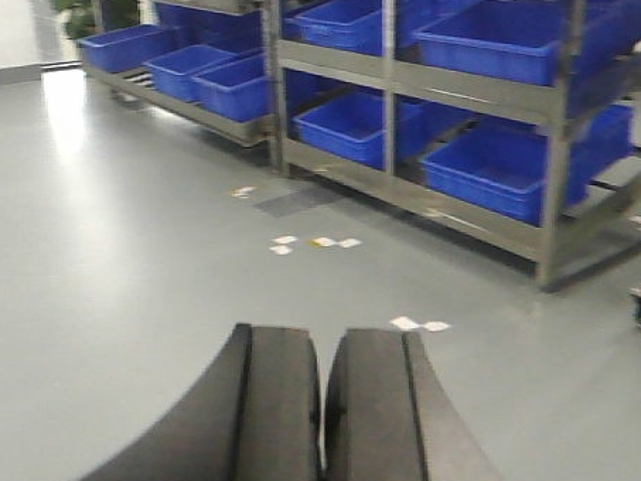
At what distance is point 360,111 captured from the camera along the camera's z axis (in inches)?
108.11

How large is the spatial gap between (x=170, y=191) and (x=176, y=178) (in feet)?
0.488

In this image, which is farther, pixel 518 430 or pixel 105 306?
pixel 105 306

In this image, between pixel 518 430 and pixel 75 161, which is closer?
pixel 518 430

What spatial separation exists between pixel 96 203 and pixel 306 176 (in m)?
0.808

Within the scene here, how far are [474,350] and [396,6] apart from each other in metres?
1.084

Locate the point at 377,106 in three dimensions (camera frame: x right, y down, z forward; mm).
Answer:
(222, -517, 2704)

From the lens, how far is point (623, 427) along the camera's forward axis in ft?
4.763

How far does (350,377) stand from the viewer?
10.3 cm

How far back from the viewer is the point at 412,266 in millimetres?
2082

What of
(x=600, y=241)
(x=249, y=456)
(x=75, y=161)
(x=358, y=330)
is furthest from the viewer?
(x=75, y=161)

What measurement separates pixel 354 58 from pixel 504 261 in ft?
2.642

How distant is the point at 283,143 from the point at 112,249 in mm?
852

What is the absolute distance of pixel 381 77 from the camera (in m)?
2.217

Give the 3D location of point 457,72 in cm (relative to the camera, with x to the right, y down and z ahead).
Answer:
(38.9, -47.3, 198.0)

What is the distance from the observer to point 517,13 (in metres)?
2.150

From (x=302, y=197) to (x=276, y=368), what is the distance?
2.495 metres

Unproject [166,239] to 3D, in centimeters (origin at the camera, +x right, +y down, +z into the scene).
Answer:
(-50.2, -0.2, 229.3)

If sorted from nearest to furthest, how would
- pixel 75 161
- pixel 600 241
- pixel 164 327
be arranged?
1. pixel 164 327
2. pixel 600 241
3. pixel 75 161

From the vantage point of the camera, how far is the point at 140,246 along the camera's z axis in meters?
2.253

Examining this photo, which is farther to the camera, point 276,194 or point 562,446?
point 276,194

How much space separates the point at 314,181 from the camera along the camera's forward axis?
2.739 m

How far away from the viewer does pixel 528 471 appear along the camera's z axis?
4.397ft
